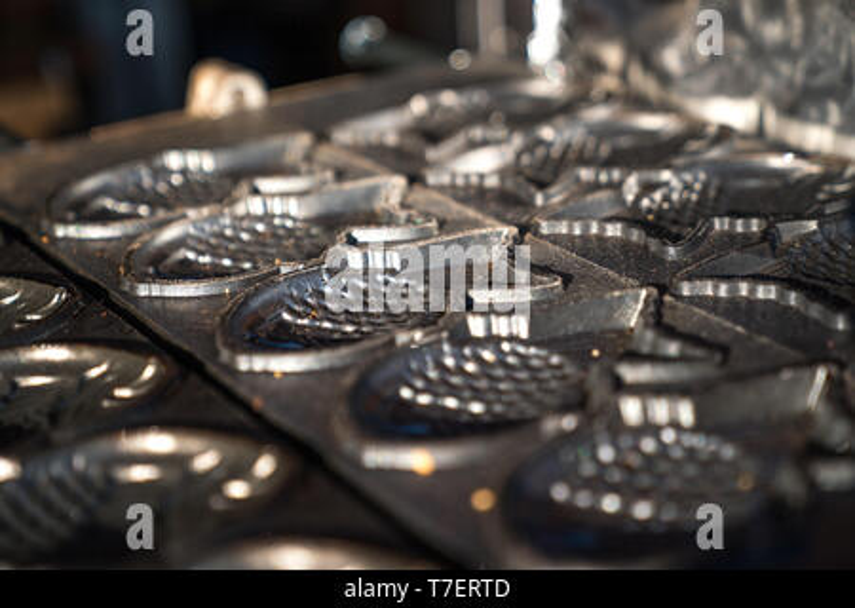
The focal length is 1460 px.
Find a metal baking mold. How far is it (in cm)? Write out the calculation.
Pixel: (339, 335)
Opposite edges: (221, 346), (555, 278)
Size in pixels = sqrt((555 - 221)^2 + (346 - 278)^2) = 341 px
Actual size: about 12.5 cm
Distance = focal length * actual size / size in pixels = 1460 * 12.5 / 341 = 53.5 cm
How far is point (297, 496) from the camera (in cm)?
44.4
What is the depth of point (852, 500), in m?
0.428
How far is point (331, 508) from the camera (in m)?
0.439
